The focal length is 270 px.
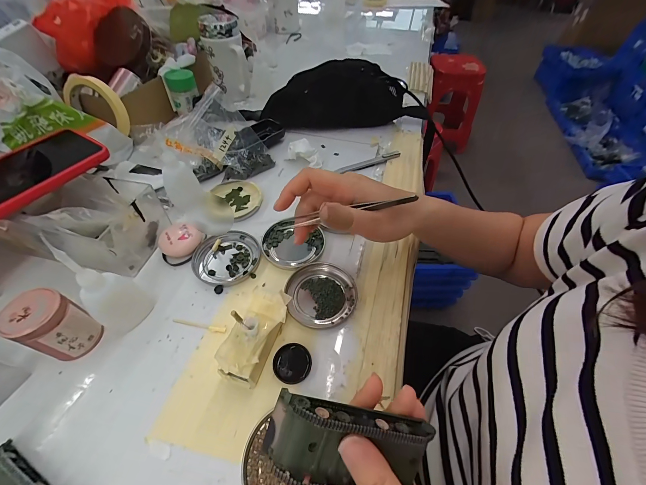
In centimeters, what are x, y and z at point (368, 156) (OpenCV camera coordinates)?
(7.9, -15.0, 47.8)

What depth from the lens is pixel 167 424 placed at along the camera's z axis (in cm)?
23.5

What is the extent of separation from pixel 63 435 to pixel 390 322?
1.003 ft

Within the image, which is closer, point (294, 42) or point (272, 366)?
point (272, 366)

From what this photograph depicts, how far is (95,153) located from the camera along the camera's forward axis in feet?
1.12

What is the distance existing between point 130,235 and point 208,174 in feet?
0.51

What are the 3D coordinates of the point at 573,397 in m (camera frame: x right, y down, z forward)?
(0.160, 0.099, 0.175)

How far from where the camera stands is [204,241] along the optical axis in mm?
351

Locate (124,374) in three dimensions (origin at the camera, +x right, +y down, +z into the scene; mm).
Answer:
(-186, 124, 258)

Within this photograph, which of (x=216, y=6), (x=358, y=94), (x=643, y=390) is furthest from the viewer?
(x=216, y=6)

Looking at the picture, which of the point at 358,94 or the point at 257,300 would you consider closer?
the point at 257,300

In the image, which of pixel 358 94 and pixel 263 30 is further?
pixel 263 30

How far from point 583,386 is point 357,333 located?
170 mm

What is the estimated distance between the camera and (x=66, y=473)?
214mm

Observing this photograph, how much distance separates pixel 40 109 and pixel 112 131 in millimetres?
84

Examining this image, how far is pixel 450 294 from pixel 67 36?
1202 mm

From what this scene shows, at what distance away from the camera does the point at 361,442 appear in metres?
0.15

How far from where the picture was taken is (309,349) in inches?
10.79

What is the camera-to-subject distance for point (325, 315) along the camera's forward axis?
296 mm

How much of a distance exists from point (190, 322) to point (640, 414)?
344 mm

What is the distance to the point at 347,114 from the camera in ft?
1.74

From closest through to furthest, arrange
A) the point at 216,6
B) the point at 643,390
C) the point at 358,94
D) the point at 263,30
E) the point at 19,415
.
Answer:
1. the point at 643,390
2. the point at 19,415
3. the point at 358,94
4. the point at 216,6
5. the point at 263,30

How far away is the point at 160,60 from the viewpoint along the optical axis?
505 millimetres
